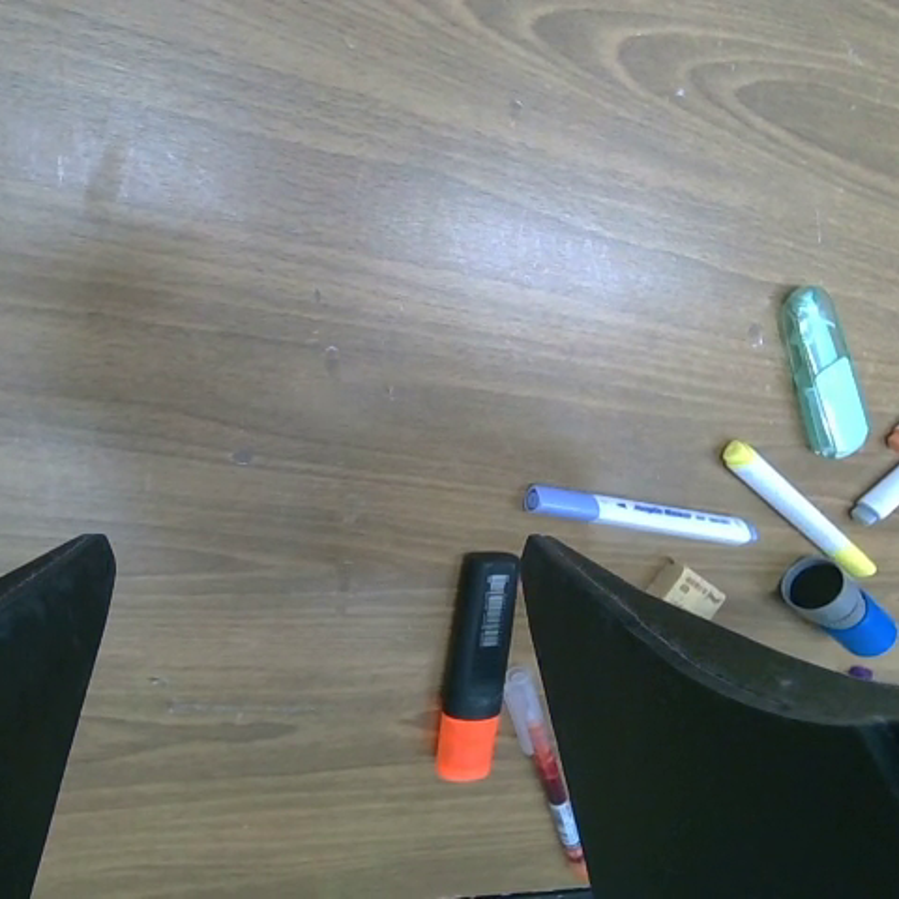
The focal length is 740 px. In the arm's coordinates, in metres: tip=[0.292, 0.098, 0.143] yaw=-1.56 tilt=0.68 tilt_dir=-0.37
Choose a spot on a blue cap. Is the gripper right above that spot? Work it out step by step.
Blue cap: at (871, 637)
Spot straight below the gripper: (228, 426)
Error right in the picture ≈ 0.313 m
Error up in the picture ≈ -0.124 m
Picture right, in the arm's axes = (cos(yaw), sin(yaw)) = (cos(-1.56), sin(-1.56)) = (0.011, -1.000)
Picture up, in the arm's axes = (-sin(yaw), cos(yaw)) = (1.000, 0.011)
Move = error right × picture right + error up × picture up = 0.313 × (0.011, -1.000) + (-0.124) × (1.000, 0.011) = (-0.121, -0.314) m
Target = tip + move = (0.292, 0.098) + (-0.121, -0.314) = (0.171, -0.216) m
Distance to move = √((-0.121)² + (-0.314)²) = 0.337 m
Lined up (within 0.02 m)? 0.337 ≥ 0.02, so no
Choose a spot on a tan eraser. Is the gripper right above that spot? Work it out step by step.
Tan eraser: at (675, 585)
Spot straight below the gripper: (228, 426)
Error right in the picture ≈ 0.210 m
Error up in the picture ≈ -0.093 m
Picture right, in the arm's axes = (cos(yaw), sin(yaw)) = (cos(-1.56), sin(-1.56)) = (0.011, -1.000)
Picture up, in the arm's axes = (-sin(yaw), cos(yaw)) = (1.000, 0.011)
Move = error right × picture right + error up × picture up = 0.210 × (0.011, -1.000) + (-0.093) × (1.000, 0.011) = (-0.091, -0.211) m
Target = tip + move = (0.292, 0.098) + (-0.091, -0.211) = (0.201, -0.113) m
Distance to move = √((-0.091)² + (-0.211)²) = 0.230 m
Lined up (within 0.02 m)? 0.230 ≥ 0.02, so no
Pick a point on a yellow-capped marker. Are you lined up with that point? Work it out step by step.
Yellow-capped marker: at (742, 459)
Spot straight below the gripper: (228, 426)
Error right in the picture ≈ 0.229 m
Error up in the picture ≈ -0.029 m
Picture right, in the arm's axes = (cos(yaw), sin(yaw)) = (cos(-1.56), sin(-1.56)) = (0.011, -1.000)
Picture up, in the arm's axes = (-sin(yaw), cos(yaw)) = (1.000, 0.011)
Move = error right × picture right + error up × picture up = 0.229 × (0.011, -1.000) + (-0.029) × (1.000, 0.011) = (-0.026, -0.229) m
Target = tip + move = (0.292, 0.098) + (-0.026, -0.229) = (0.266, -0.131) m
Distance to move = √((-0.026)² + (-0.229)²) = 0.230 m
Lined up (within 0.02 m)? 0.230 ≥ 0.02, so no
